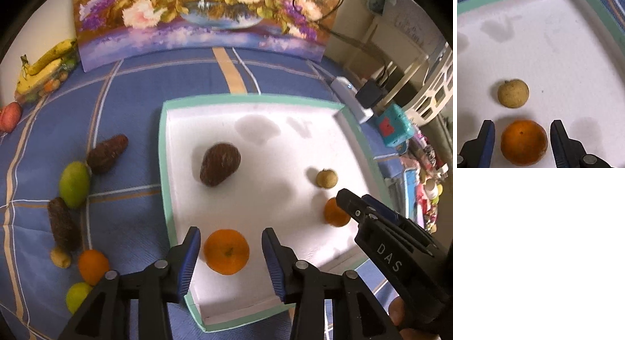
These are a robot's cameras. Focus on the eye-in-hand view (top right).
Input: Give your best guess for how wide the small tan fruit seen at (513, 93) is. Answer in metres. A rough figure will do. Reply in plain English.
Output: To fit around the small tan fruit seen at (513, 93), the fingers should spread 0.03 metres.
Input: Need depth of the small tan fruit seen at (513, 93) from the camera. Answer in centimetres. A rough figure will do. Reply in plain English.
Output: The camera sees the small tan fruit seen at (513, 93) at a depth of 15 centimetres.
